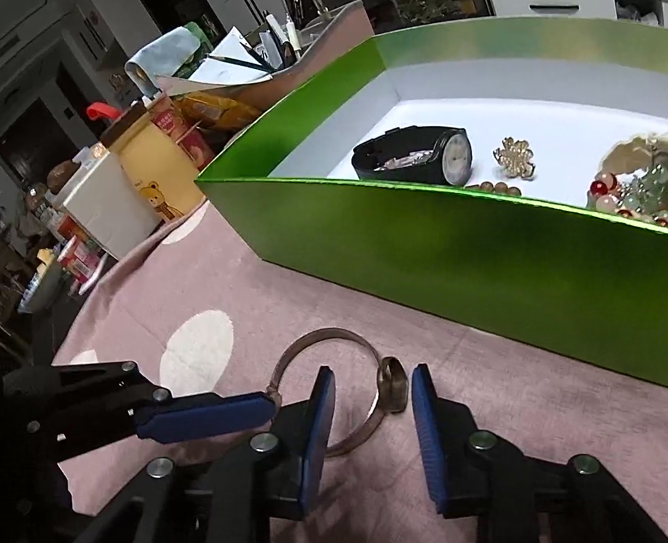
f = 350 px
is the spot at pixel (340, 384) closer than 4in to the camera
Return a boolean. false
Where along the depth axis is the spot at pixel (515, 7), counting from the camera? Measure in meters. 1.084m, roughly.
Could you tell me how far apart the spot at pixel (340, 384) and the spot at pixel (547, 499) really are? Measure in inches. ~4.0in
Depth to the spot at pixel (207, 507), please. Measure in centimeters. It's 6.4cm away.
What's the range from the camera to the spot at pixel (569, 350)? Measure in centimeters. About 10.1cm.
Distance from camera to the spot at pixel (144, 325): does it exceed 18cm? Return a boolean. true
